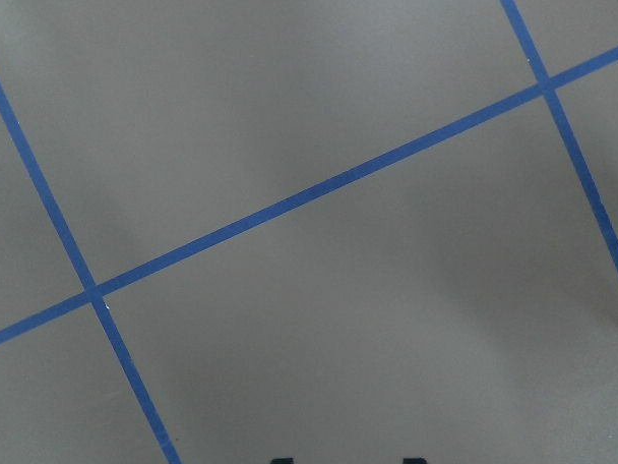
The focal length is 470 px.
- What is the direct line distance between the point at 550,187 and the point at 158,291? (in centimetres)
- 32.9 cm
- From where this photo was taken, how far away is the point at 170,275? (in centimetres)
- 38.6 cm
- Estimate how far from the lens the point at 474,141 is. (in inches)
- 14.8 in
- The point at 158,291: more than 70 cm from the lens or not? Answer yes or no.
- no
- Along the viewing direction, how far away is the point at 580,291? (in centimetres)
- 38.2 cm
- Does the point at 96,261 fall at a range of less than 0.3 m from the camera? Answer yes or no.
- no
